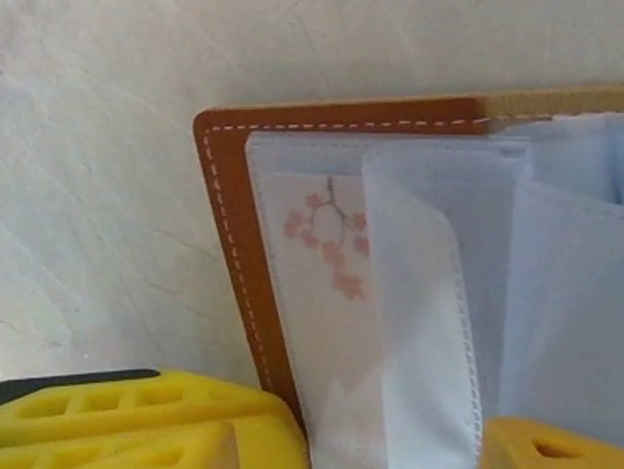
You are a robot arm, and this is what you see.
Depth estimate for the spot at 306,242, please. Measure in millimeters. I'd estimate 121 mm.
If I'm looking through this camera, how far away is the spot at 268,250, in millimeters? It's 129 mm away.
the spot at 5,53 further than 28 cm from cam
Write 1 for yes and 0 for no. 0
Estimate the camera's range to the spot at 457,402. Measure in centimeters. Roughly 10.9 cm.
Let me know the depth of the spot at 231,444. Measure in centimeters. Somewhere near 9.1 cm.
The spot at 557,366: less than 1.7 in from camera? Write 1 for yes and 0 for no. 0
